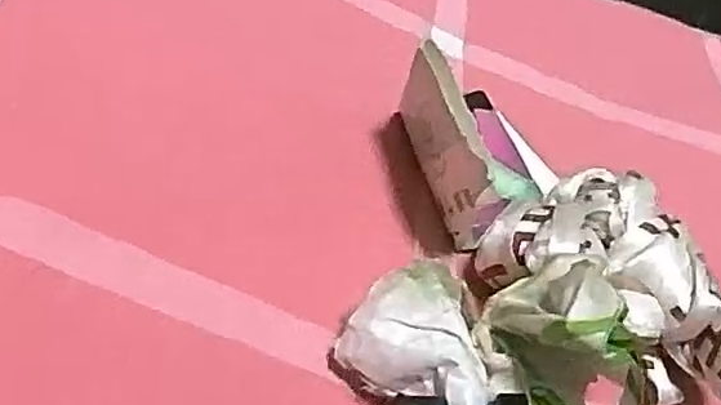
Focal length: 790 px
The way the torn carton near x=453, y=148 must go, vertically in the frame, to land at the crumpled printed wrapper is down.
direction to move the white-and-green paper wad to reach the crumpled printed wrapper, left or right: right
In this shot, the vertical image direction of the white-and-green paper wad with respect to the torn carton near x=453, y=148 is down.
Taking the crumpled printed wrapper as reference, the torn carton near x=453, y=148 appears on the left side in the photo.
